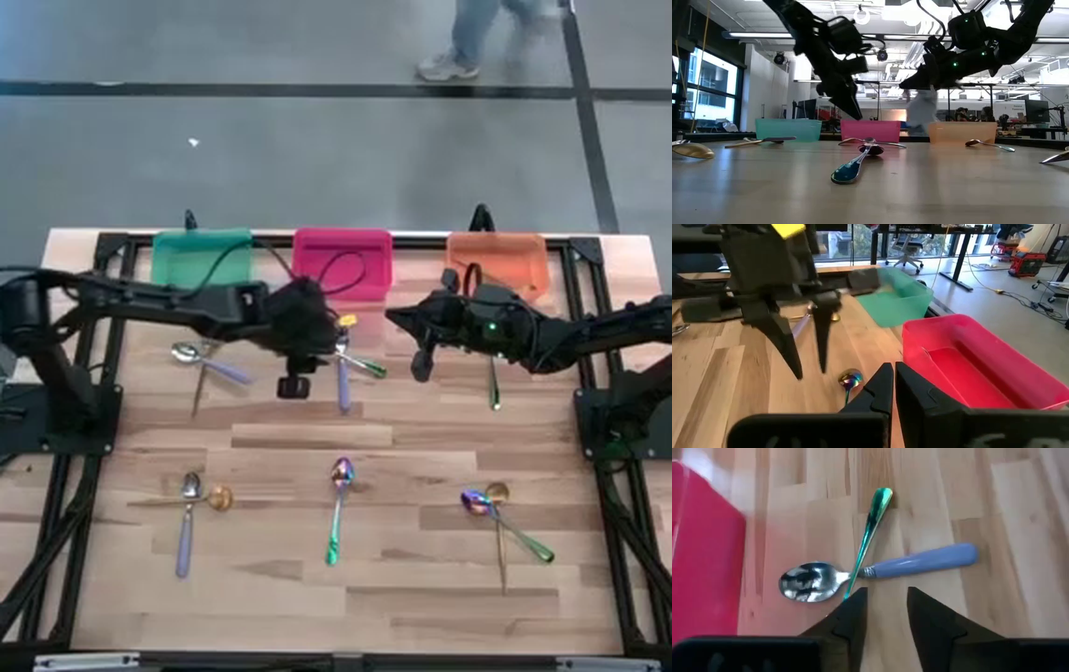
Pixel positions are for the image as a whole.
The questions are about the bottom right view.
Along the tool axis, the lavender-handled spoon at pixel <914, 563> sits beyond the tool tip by 57 millimetres.
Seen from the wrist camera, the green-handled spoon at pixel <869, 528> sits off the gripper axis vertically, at 21 millimetres up.
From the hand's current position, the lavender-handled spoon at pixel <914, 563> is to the right.
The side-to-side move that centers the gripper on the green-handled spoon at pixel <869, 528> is 12 millimetres left.
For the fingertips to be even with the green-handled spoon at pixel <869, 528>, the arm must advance 82 millimetres.
